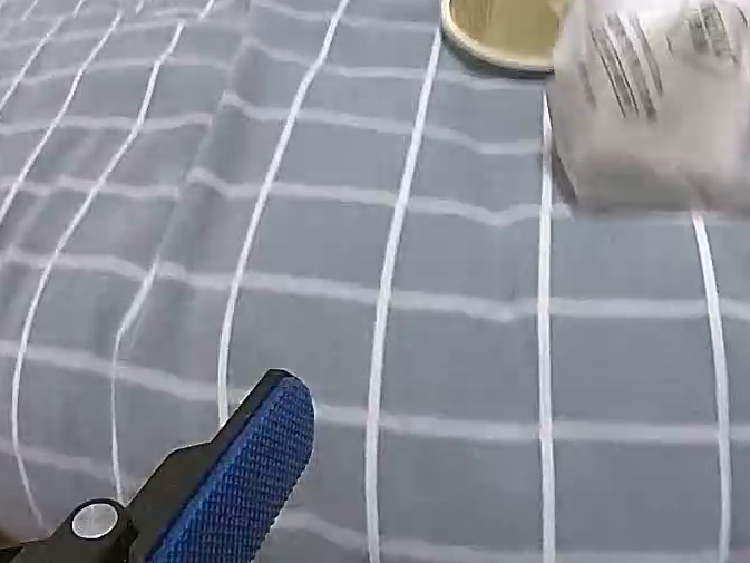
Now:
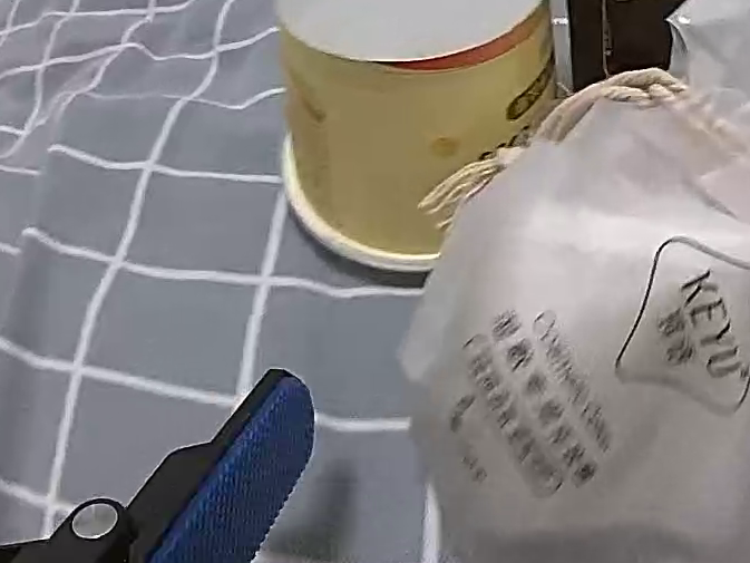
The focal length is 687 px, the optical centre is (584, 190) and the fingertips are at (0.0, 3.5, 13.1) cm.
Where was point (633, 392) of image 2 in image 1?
[677, 63]
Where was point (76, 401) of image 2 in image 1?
[290, 137]
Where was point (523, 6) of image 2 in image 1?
out of view
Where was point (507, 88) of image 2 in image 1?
out of view
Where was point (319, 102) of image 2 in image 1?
out of view
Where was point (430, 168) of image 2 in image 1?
out of view
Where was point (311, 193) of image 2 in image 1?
[467, 23]
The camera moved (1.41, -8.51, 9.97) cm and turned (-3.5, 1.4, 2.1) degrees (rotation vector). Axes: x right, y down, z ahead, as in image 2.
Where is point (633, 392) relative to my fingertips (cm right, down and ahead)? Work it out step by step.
In image 1: (677, 63)
Lens distortion: small
Corrected for the turn = (677, 63) rotated by (3.5, -1.4, -2.1) degrees = (656, 16)
Parallax in y = 16 - 392 = -376 px
Pixels from centre = 16 - 190 = -174 px
Depth = (focal length * move down - pixels from centre * move ahead) / parallax = (687 * (-8.51) - (-174) * 9.97) / (-376) = (-5846.37 - (-1734.78)) / (-376) = -4111.59 / (-376) = 10.9 cm
Right of the camera = (x - centre x) * depth / focal length = (633 - 584) * 10.9 / 687 = 0.8 cm
Down from the camera = (y - centre y) * depth / focal length = (392 - 190) * 10.9 / 687 = 3.2 cm
From the fingertips = (right, down, depth) - fingertips = (0.8, 3.2, 10.9) - (0.0, 3.5, 13.1) = (0.8, -0.3, -2.2) cm
Between the fingers? yes
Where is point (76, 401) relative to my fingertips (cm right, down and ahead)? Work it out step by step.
In image 1: (290, 137)
Lens distortion: too large to triangulate
Depth ~ 13.3 cm
Right of the camera ~ -12.9 cm
Down from the camera ~ 5.4 cm
From the fingertips = (right, down, depth) - fingertips = (-12.9, 5.4, 13.3) - (0.0, 3.5, 13.1) = (-12.9, 1.9, 0.2) cm
Between the fingers? no
